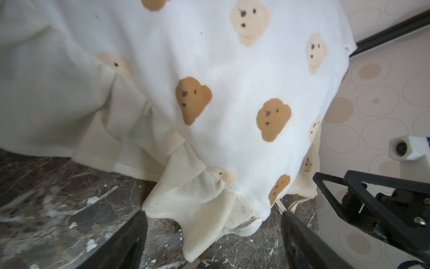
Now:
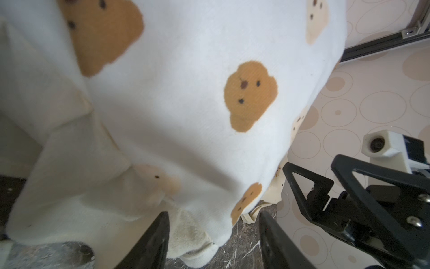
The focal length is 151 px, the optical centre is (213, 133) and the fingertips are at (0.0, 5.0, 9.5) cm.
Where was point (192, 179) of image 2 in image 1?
[241, 173]
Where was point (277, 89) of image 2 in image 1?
[291, 111]
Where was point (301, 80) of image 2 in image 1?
[309, 100]
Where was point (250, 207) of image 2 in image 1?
[282, 193]
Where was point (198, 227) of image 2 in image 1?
[247, 206]
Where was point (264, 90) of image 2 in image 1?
[281, 114]
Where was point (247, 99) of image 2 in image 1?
[271, 121]
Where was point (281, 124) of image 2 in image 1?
[298, 132]
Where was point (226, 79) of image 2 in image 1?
[257, 113]
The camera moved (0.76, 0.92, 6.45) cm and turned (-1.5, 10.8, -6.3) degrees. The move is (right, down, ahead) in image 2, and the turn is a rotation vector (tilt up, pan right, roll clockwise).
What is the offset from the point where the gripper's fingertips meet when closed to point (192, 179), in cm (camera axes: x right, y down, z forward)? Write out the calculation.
Match in image 1: (241, 173)
Lens distortion: small
Corrected for the turn = (241, 173) rotated by (1.5, -10.8, 6.3) degrees = (208, 169)
Parallax in x = 208 - 192 = 16 px
Pixels from centre = 208 - 213 = -5 px
Depth = (focal length · move right - pixels from centre · move ahead) / parallax = (151 · 0.76 - (-5) · 6.45) / 16 = (114.76 - (-32.25)) / 16 = 147.01 / 16 = 9.2 cm
Right of the camera ≈ -1.3 cm
Down from the camera ≈ 2.6 cm
Offset = (right, down, depth) - fingertips = (-1.3, 2.6, 9.2) - (0.0, 5.0, 9.5) = (-1.3, -2.4, -0.3) cm
Between the fingers? no
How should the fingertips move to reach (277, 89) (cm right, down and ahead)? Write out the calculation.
Match in image 1: (291, 111)
Lens distortion: small
Corrected for the turn = (291, 111) rotated by (1.5, -10.8, 6.3) degrees = (260, 115)
Parallax in y = 115 - 89 = 26 px
Pixels from centre = 115 - 133 = -18 px
Depth = (focal length · move down - pixels from centre · move ahead) / parallax = (151 · 0.92 - (-18) · 6.45) / 26 = (138.92 - (-116.1)) / 26 = 255.02 / 26 = 9.8 cm
Right of the camera ≈ 4.2 cm
Down from the camera ≈ -2.7 cm
Offset = (right, down, depth) - fingertips = (4.2, -2.7, 9.8) - (0.0, 5.0, 9.5) = (4.2, -7.7, 0.3) cm
Between the fingers? no
